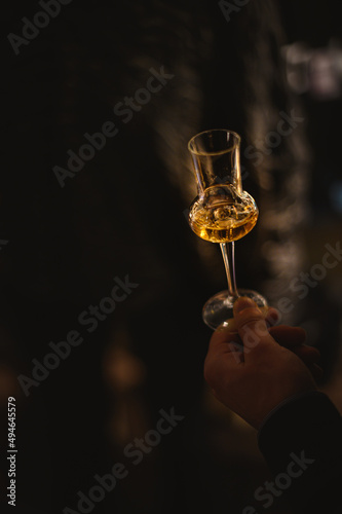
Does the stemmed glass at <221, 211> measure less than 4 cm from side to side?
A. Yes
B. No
B.
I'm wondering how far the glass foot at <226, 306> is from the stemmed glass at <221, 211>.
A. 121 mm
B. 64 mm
A.
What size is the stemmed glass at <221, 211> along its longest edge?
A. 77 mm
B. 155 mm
B.
